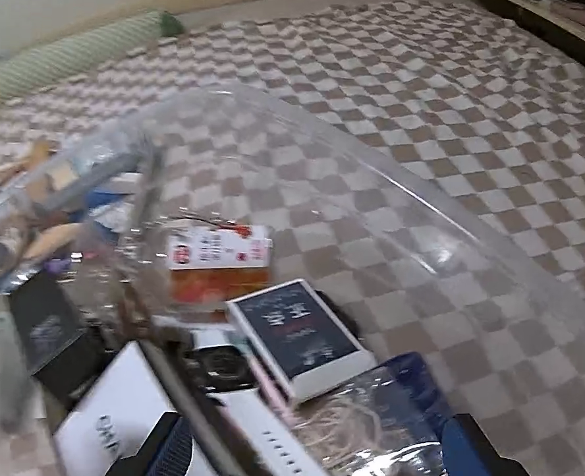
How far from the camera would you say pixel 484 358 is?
1.056 feet

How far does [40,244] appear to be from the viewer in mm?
416

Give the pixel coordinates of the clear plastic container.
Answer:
(546, 281)

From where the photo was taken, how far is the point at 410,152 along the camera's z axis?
1.757 ft

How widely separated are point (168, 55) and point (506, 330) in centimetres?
87.3

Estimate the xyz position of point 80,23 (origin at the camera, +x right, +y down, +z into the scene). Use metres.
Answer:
(-0.593, -0.632, 0.923)

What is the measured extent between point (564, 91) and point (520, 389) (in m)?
0.66

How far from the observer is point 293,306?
26.8 centimetres

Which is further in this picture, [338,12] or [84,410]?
[338,12]

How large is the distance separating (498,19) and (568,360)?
982 mm

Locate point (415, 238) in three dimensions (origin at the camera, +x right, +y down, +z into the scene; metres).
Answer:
(0.133, -0.002, 0.429)

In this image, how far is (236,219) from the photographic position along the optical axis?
1.530ft

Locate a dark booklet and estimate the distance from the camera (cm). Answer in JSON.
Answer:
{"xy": [299, 333], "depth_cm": 24.9}

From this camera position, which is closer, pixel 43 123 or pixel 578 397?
pixel 578 397

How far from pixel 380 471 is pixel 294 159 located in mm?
428

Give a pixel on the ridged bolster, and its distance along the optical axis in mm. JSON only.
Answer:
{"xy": [32, 70], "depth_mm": 848}

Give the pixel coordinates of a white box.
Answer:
(131, 439)

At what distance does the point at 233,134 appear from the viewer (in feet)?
1.93

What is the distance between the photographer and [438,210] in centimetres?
18.3

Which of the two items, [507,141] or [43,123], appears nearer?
[507,141]

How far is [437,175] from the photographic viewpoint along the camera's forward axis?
502 millimetres
